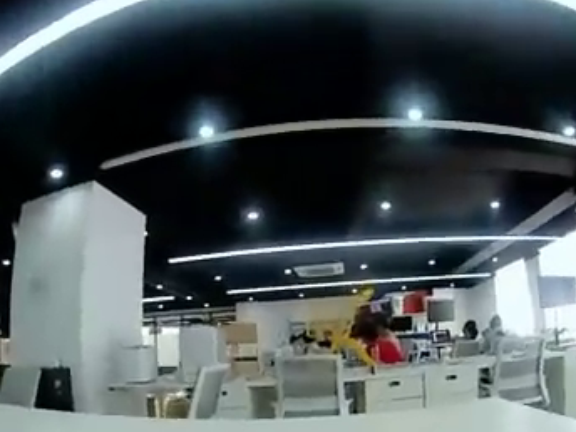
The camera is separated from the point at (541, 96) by 2.4 m.
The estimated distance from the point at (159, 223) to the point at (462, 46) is 4.3 m.
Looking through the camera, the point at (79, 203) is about 2.8 m away.
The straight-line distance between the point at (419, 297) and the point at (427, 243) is 1.0 m.
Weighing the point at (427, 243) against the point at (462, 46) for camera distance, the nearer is the point at (462, 46).
